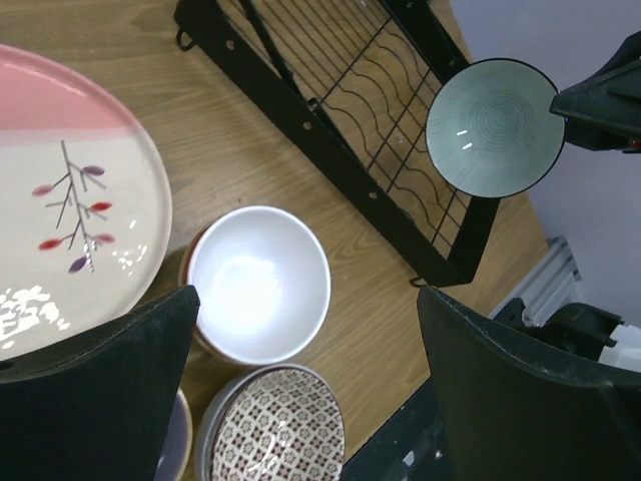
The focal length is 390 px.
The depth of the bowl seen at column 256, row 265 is 0.33 meters.
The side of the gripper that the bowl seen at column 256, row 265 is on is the left.
